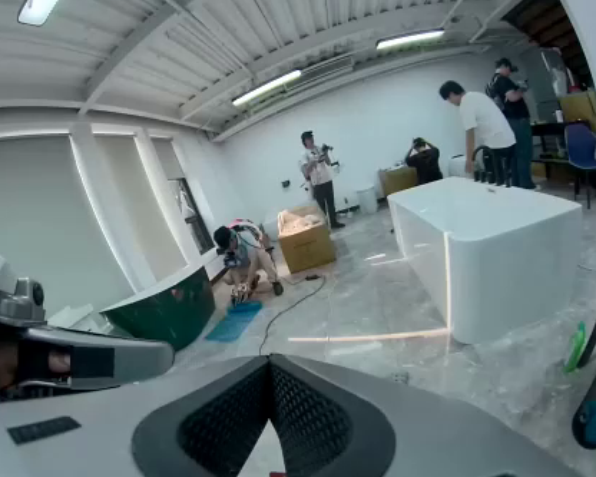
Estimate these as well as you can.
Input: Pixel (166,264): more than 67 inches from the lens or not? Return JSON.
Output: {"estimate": true}
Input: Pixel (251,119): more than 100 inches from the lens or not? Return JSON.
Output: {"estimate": true}
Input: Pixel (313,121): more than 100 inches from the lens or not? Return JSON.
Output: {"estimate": true}
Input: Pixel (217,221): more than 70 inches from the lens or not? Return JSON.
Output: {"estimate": true}
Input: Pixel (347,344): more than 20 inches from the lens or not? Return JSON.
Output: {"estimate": true}
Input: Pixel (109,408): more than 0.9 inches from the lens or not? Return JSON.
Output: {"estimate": true}
